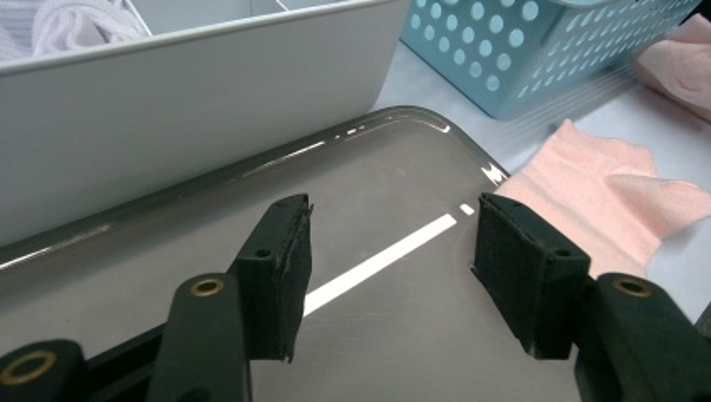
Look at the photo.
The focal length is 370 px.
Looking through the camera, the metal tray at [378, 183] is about 0.19 m away.
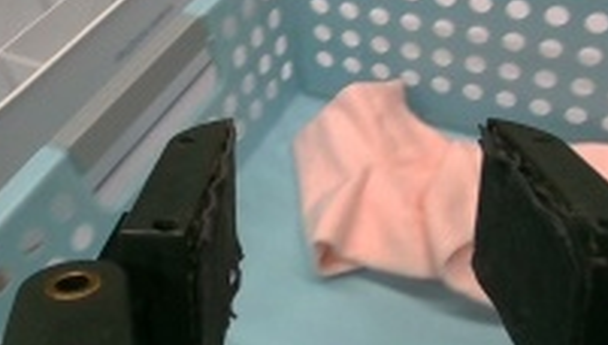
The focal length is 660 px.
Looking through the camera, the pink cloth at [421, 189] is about 0.27 m away.
